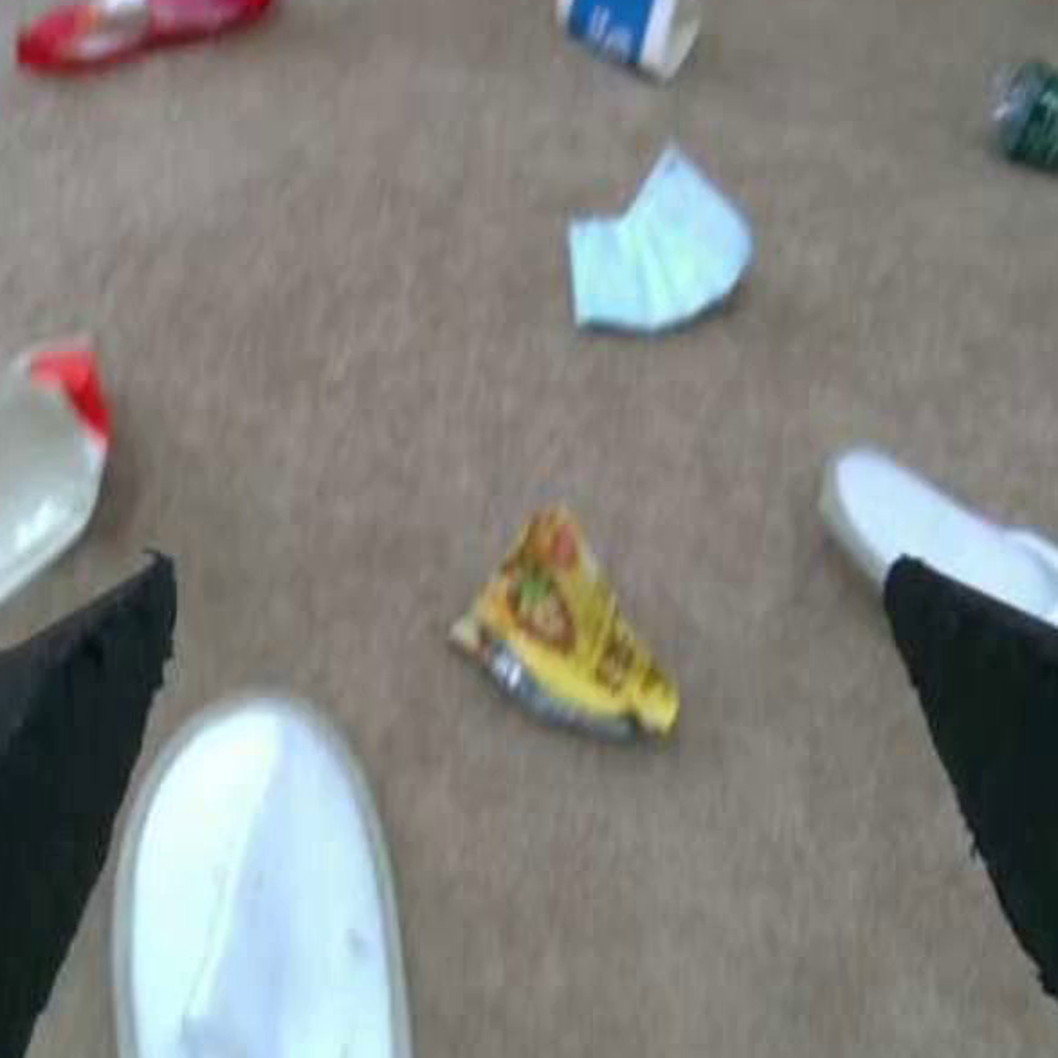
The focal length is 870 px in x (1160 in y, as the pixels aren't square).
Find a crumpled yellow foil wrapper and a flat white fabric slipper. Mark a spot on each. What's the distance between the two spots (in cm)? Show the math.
Crumpled yellow foil wrapper: pixel (563, 633), depth ≈ 42.2 cm
Flat white fabric slipper: pixel (258, 956), depth ≈ 32.4 cm
Gap in the image plane ≈ 15.2 cm
Depth gap = 42.2 − 32.4 = 9.8 cm
Distance = √(gap in the image plane² + depth gap²) = √(15.2² + 9.8²) = 18.1 cm
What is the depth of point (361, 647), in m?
0.44
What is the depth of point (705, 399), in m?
0.55
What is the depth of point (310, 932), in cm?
33.2
